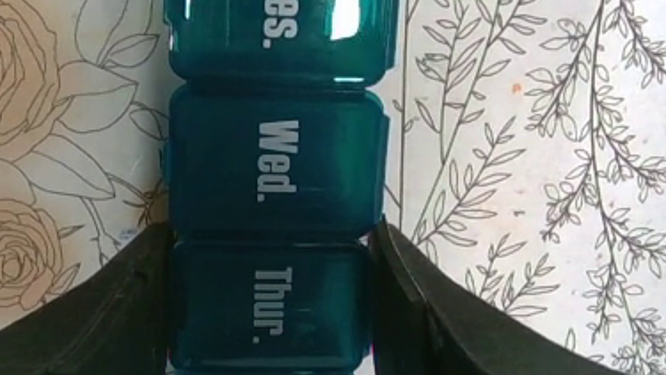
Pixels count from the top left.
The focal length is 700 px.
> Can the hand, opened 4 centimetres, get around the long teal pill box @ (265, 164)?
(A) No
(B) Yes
(B) Yes
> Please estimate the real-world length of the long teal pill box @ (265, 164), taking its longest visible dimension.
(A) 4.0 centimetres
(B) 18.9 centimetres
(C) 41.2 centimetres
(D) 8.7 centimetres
(A) 4.0 centimetres
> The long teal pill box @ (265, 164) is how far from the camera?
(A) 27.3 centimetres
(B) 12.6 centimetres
(B) 12.6 centimetres
